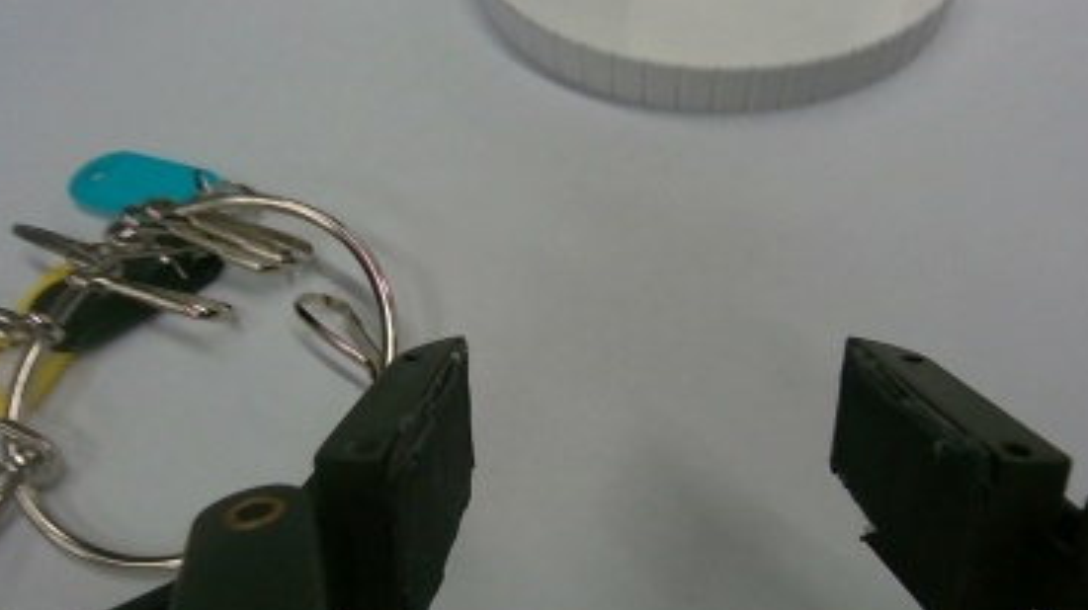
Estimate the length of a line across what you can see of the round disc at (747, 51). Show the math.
Physical size ≈ 12.4 cm
Opposite edges: (523, 51), (917, 51)
Size in pixels = 917 - 523 = 394 px
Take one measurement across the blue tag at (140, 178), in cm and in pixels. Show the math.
Physical size ≈ 3.6 cm
Opposite edges: (73, 192), (194, 167)
Size in pixels = √((194 - 73)² + (192 - 167)²) = 124 px
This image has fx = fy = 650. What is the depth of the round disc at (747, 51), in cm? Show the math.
Depth = focal length × physical size / size in pixels = 650 × 12.4 / 394 = 20.5 cm
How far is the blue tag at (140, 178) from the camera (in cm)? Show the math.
Depth = focal length × physical size / size in pixels = 650 × 3.6 / 124 = 18.9 cm
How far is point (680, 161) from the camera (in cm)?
18.5
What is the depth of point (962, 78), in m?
0.20
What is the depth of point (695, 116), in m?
0.19
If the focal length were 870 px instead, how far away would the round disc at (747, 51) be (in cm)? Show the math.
Depth = focal length × physical size / size in pixels = 870 × 12.4 / 394 = 27.4 cm
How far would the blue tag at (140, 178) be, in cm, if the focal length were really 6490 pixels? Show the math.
Depth = focal length × physical size / size in pixels = 6490 × 3.6 / 124 = 188.4 cm
